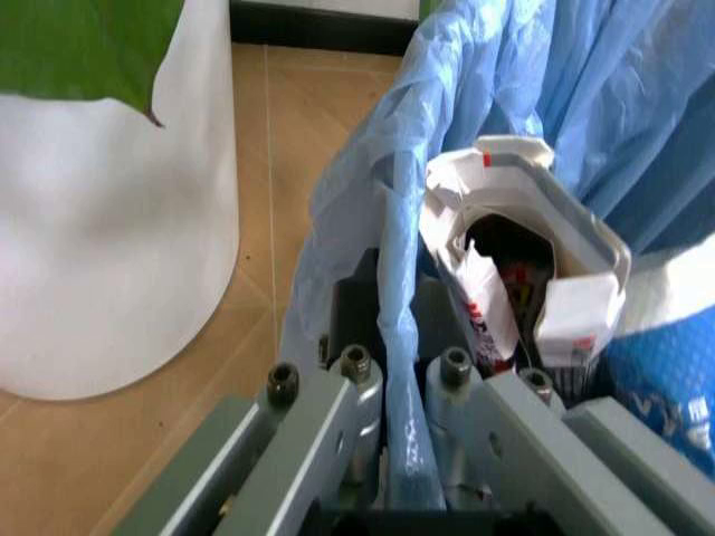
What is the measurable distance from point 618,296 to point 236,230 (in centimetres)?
43.4

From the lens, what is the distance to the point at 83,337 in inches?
12.61

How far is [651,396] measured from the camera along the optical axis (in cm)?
12.6

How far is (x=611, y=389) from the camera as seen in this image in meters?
0.14

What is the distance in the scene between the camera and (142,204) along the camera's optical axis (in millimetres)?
268

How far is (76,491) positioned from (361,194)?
42.2 centimetres

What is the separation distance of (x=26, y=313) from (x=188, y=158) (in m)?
0.15

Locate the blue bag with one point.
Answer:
(390, 280)

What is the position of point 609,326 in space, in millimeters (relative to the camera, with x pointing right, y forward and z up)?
(83, 118, -14)

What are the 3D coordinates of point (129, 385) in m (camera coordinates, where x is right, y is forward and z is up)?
(-0.259, 0.414, -0.101)

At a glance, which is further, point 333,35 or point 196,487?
point 333,35

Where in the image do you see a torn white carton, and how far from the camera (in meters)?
[524, 269], 0.140 meters

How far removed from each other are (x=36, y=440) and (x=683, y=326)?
52.5 cm

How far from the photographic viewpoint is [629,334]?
12.9 cm

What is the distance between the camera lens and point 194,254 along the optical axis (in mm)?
359

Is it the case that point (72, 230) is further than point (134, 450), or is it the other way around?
point (134, 450)

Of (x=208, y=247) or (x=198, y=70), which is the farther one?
(x=208, y=247)

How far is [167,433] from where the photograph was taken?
15.87 inches

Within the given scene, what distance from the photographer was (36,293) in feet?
0.86
